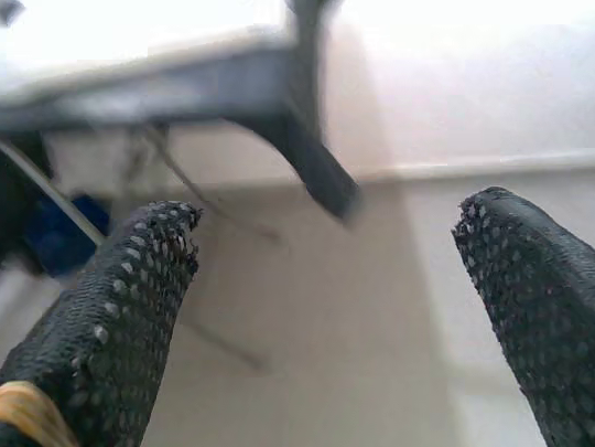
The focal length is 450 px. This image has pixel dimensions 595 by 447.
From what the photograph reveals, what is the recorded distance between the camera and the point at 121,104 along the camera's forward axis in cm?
51.0

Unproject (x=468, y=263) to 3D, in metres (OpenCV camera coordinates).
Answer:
(0.039, 0.009, 0.102)

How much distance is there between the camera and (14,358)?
0.096 metres

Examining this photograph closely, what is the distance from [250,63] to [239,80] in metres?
0.052

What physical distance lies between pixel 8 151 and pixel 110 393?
715 mm

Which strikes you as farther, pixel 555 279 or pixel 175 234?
pixel 175 234

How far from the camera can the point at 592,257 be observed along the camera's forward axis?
0.237 ft

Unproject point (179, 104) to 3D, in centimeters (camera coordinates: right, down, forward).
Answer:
(-13.2, -13.2, 49.1)

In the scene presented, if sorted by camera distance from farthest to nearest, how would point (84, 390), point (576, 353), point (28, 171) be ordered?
1. point (28, 171)
2. point (84, 390)
3. point (576, 353)

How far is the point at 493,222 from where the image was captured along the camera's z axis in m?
0.092

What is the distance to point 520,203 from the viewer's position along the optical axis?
0.090m

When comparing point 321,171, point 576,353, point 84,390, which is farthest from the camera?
point 321,171

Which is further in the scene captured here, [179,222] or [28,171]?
[28,171]

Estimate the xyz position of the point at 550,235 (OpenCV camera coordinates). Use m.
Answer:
(0.043, 0.002, 0.077)

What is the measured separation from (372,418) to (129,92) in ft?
2.359

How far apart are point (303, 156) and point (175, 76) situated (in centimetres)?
21.4

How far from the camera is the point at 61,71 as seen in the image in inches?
21.50

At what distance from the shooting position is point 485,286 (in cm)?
9.4

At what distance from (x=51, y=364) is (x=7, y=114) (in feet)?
1.853

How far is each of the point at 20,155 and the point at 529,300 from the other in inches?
30.30

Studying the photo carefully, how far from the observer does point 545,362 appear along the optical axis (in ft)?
0.249

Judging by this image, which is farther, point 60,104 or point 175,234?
point 60,104

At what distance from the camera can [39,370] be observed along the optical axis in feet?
0.304
